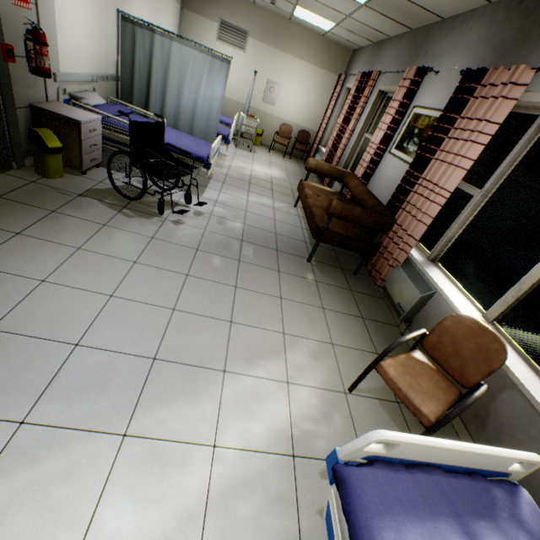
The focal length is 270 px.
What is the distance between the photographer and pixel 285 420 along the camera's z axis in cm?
185

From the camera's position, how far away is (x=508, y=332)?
2.24 m

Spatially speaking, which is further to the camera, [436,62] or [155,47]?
[155,47]

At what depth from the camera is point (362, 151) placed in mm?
5793

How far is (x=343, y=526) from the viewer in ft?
3.52

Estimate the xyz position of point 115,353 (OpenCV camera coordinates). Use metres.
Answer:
(-1.06, 0.57, 1.84)

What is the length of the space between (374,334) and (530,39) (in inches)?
125

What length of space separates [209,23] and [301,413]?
32.3ft

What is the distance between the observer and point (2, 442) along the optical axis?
51.5 inches

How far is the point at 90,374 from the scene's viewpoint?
66.2 inches

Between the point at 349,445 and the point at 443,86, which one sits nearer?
the point at 349,445

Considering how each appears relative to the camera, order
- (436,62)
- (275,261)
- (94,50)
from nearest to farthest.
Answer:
(275,261)
(436,62)
(94,50)

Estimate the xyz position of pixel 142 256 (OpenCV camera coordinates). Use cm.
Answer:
(-129, -14, 272)

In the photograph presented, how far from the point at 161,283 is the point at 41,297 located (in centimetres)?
86

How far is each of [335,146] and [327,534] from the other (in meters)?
7.18

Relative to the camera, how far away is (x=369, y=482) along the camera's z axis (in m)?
1.12

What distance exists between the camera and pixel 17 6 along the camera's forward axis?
8.92 ft

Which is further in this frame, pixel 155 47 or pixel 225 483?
pixel 155 47

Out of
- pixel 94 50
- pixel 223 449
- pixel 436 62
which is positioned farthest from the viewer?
pixel 94 50

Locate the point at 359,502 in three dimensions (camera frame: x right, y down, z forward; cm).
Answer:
(35, 91, 106)

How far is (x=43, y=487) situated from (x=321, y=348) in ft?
6.56

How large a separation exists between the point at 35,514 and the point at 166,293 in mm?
1524

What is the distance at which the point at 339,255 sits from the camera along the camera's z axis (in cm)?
427
